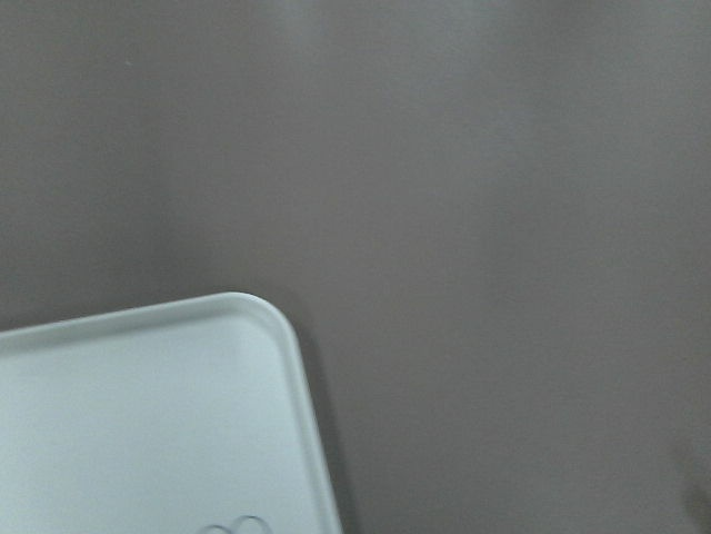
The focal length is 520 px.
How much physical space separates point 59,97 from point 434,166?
0.228 metres

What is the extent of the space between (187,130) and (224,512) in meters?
0.216

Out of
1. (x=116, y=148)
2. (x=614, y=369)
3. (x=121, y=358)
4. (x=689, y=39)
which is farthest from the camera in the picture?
(x=689, y=39)

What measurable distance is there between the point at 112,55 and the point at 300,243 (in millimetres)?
160

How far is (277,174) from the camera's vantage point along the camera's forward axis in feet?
1.026

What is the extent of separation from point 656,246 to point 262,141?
26.6 centimetres

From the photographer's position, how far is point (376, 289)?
30.9cm

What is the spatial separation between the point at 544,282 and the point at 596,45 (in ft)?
0.593

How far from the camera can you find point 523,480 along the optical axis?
302 millimetres

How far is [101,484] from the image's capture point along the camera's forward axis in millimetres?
265

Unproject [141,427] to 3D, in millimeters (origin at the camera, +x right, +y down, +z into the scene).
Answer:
(-114, 84, 274)

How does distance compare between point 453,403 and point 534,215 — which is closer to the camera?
point 453,403

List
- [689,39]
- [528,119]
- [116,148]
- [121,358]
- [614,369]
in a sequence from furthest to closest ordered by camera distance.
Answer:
1. [689,39]
2. [528,119]
3. [614,369]
4. [116,148]
5. [121,358]

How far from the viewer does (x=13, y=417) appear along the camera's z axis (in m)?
0.266

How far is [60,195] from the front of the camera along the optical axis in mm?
291

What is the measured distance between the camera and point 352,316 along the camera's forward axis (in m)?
0.304

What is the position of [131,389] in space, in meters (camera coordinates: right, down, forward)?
(-0.120, 0.064, 0.277)

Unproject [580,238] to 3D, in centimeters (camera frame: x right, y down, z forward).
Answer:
(14.6, -2.0, 33.7)

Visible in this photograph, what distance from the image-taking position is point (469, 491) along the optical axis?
296mm

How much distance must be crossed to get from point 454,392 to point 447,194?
12.2 cm

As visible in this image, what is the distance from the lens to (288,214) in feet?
1.014
